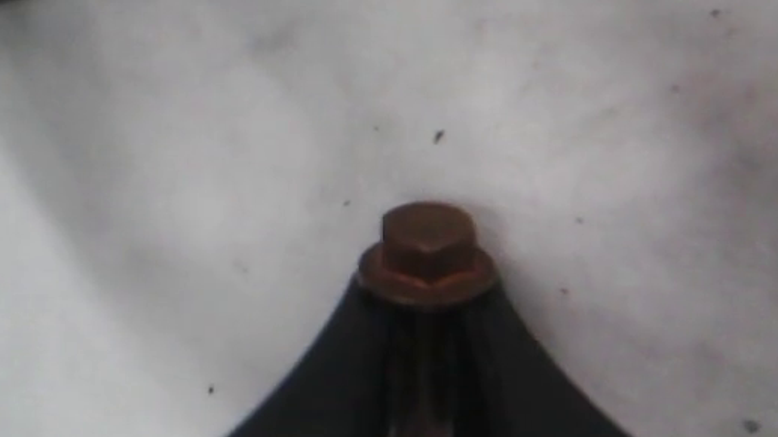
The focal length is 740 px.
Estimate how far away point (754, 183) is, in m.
0.103
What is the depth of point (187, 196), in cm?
13.0
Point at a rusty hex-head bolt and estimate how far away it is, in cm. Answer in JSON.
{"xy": [430, 262], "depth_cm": 10.4}
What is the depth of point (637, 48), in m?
0.103
